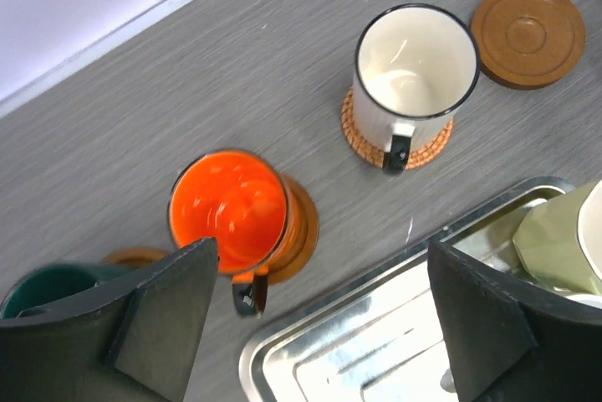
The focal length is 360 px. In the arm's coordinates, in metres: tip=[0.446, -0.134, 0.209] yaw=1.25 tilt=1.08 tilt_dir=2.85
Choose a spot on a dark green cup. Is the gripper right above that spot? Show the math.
Dark green cup: at (52, 286)
Where the gripper would land: (336, 263)
Offset right in the image ≈ -0.208 m
Offset up in the image ≈ -0.018 m
Image right, in the arm's axes = (cos(yaw), sin(yaw)) = (cos(1.25), sin(1.25)) = (0.315, 0.949)
Image up, in the arm's axes = (-sin(yaw), cos(yaw)) = (-0.949, 0.315)
Move = offset right × image right + offset up × image up = -0.208 × (0.315, 0.949) + (-0.018) × (-0.949, 0.315) = (-0.048, -0.203) m
New position = tip + move = (0.446, -0.134) + (-0.048, -0.203) = (0.398, -0.337) m
Length of the move = √((-0.048)² + (-0.203)²) = 0.209 m
Lined up (within 0.02 m)? 0.209 ≥ 0.02, so no
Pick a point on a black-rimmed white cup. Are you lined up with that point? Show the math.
Black-rimmed white cup: at (416, 70)
Where the gripper would land: (336, 263)
Offset right in the image ≈ 0.074 m
Offset up in the image ≈ 0.162 m
Image right, in the arm's axes = (cos(yaw), sin(yaw)) = (cos(1.25), sin(1.25)) = (0.315, 0.949)
Image up, in the arm's axes = (-sin(yaw), cos(yaw)) = (-0.949, 0.315)
Move = offset right × image right + offset up × image up = 0.074 × (0.315, 0.949) + 0.162 × (-0.949, 0.315) = (-0.130, 0.121) m
New position = tip + move = (0.446, -0.134) + (-0.130, 0.121) = (0.316, -0.013) m
Length of the move = √((-0.130)² + 0.121²) = 0.178 m
Lined up (within 0.02 m)? 0.178 ≥ 0.02, so no
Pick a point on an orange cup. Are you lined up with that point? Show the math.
Orange cup: at (227, 210)
Where the gripper would land: (336, 263)
Offset right in the image ≈ -0.098 m
Offset up in the image ≈ 0.048 m
Image right, in the arm's axes = (cos(yaw), sin(yaw)) = (cos(1.25), sin(1.25)) = (0.315, 0.949)
Image up, in the arm's axes = (-sin(yaw), cos(yaw)) = (-0.949, 0.315)
Move = offset right × image right + offset up × image up = -0.098 × (0.315, 0.949) + 0.048 × (-0.949, 0.315) = (-0.076, -0.078) m
New position = tip + move = (0.446, -0.134) + (-0.076, -0.078) = (0.370, -0.212) m
Length of the move = √((-0.076)² + (-0.078)²) = 0.109 m
Lined up (within 0.02 m)? 0.109 ≥ 0.02, so no
